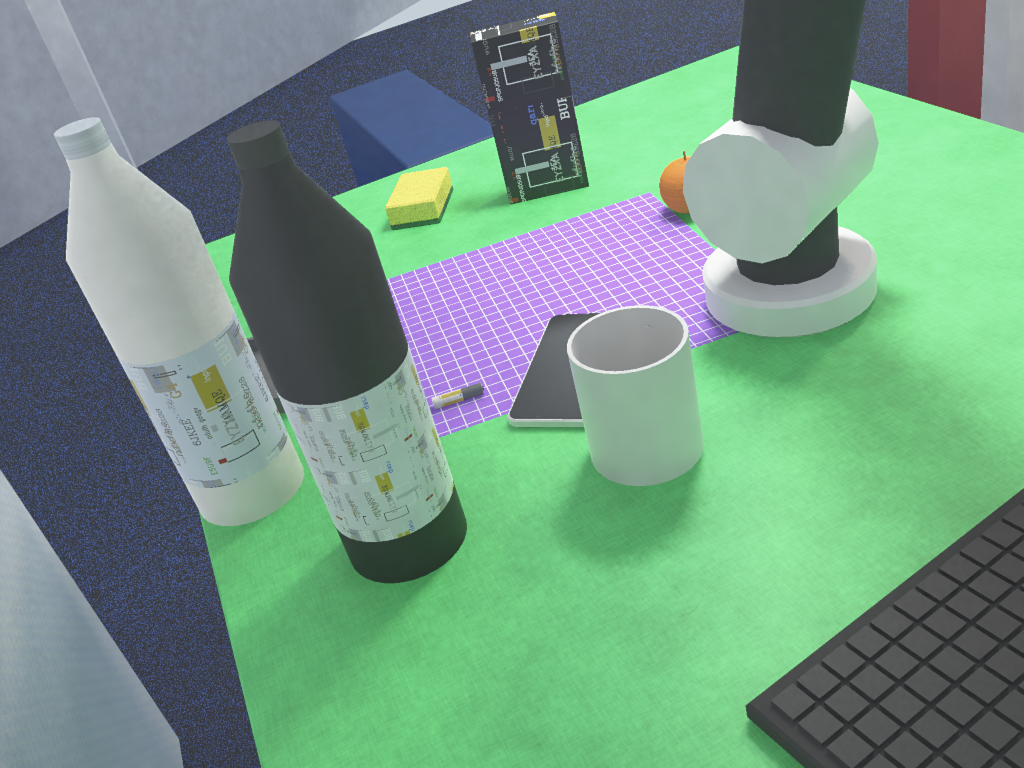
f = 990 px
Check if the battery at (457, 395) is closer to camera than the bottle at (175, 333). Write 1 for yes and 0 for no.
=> 0
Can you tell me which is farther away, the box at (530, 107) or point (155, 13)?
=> point (155, 13)
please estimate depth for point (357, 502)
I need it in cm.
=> 64.2 cm
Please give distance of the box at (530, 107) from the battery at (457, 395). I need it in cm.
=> 40.7 cm
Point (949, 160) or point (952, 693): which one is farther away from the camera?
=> point (949, 160)
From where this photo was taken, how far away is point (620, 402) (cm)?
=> 66.8 cm
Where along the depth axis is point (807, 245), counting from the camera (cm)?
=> 79.7 cm
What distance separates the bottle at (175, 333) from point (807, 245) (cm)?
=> 48.8 cm
